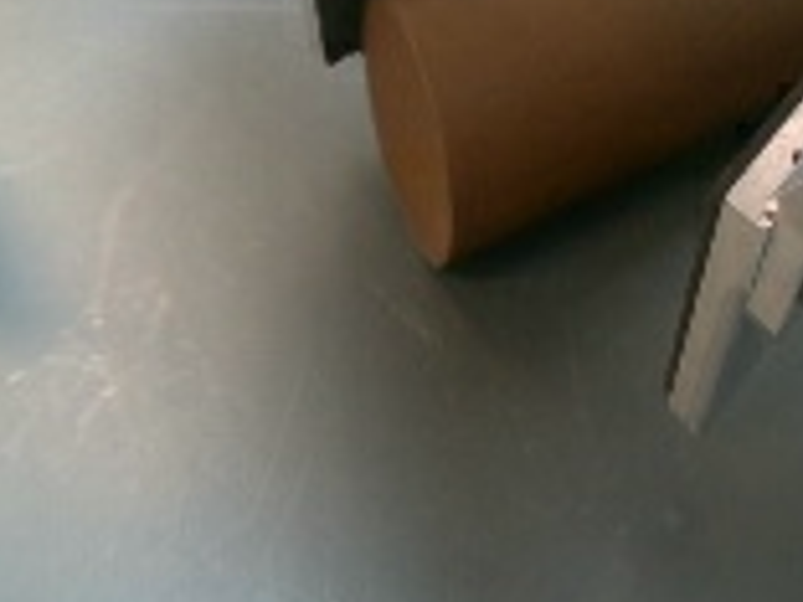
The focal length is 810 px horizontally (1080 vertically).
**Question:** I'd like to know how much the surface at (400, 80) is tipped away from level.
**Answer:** 88°

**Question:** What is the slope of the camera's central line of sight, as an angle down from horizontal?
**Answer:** 51°

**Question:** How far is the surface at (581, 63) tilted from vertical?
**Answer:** 46°

